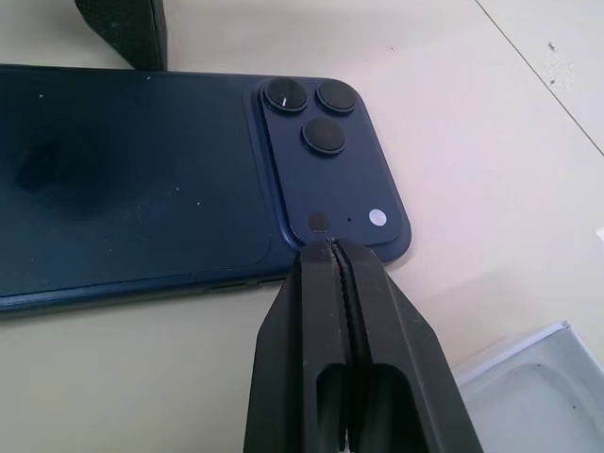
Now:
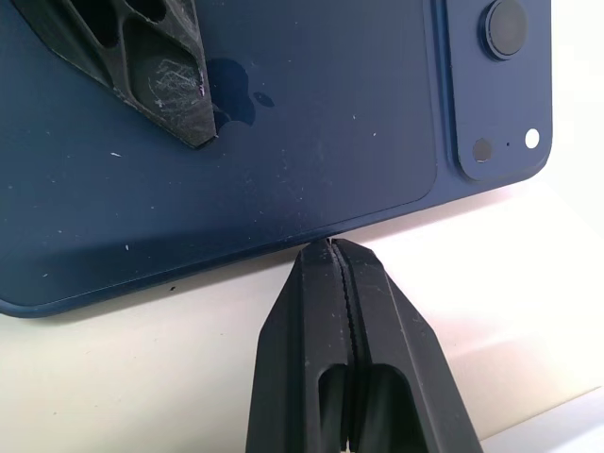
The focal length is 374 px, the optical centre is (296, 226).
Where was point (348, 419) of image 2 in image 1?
on the gripper
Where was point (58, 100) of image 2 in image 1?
out of view
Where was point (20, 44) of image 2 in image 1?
out of view
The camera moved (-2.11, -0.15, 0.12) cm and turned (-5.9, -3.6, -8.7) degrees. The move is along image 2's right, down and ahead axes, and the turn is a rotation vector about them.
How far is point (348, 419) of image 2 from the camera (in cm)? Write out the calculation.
Match in image 1: it moves with the camera, so can't triangulate
Depth ~ 6.1 cm
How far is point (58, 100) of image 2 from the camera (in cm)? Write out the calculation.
Match in image 1: out of view, so can't triangulate
Depth ~ 7.6 cm
